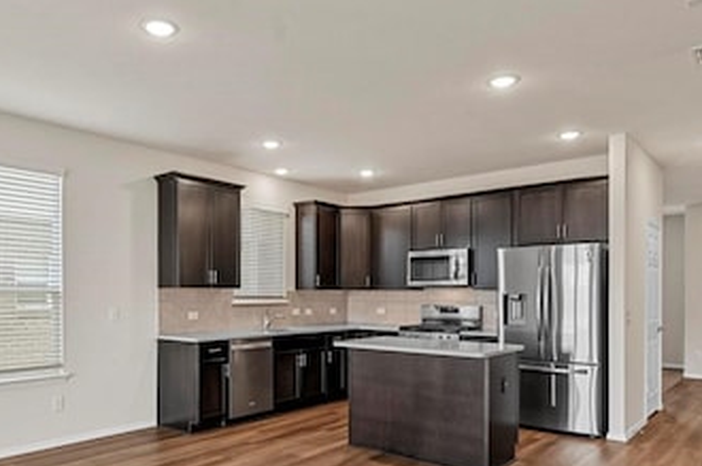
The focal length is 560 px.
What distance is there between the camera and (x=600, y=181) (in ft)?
19.6

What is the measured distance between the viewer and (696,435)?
227 inches

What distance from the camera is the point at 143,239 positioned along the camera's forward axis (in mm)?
5430

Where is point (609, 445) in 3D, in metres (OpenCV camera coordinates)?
(2.28, 1.93, 5.20)

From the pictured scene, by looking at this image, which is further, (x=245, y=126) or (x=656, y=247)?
(x=656, y=247)

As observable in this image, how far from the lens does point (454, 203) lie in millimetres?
7109

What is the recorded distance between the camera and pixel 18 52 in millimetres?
3308

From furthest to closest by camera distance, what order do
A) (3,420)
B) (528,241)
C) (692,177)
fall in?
(692,177)
(528,241)
(3,420)

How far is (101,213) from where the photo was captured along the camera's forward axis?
508 cm

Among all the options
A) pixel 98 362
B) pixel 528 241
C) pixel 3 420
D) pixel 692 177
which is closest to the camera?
pixel 3 420

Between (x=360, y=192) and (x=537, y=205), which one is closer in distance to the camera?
(x=537, y=205)

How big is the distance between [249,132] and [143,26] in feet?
7.02

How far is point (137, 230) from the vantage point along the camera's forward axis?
5.38m

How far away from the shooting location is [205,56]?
139 inches

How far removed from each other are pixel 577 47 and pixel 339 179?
418 centimetres

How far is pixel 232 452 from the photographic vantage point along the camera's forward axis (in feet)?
14.9

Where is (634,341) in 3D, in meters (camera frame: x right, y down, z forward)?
(2.73, 1.09, 5.82)

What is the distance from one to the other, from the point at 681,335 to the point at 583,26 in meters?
8.97

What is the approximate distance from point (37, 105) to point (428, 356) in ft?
12.0

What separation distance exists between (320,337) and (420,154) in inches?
95.0

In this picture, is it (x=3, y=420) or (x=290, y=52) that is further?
(x=3, y=420)

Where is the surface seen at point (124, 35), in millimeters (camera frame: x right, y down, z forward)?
(-1290, -1103, 3175)

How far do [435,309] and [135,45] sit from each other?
4.95m
